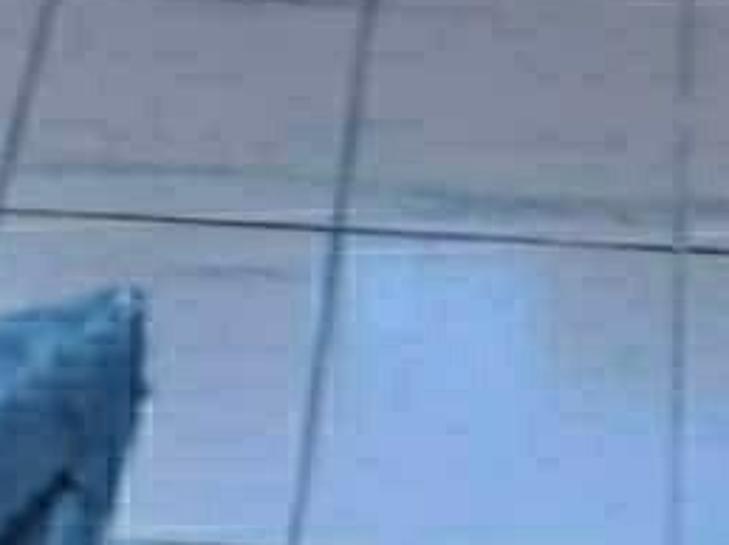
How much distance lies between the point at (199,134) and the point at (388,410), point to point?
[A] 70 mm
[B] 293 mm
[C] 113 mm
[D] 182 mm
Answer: B
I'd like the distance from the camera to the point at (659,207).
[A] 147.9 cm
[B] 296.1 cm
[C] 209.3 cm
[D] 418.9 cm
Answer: A
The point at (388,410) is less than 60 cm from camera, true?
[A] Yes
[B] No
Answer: B
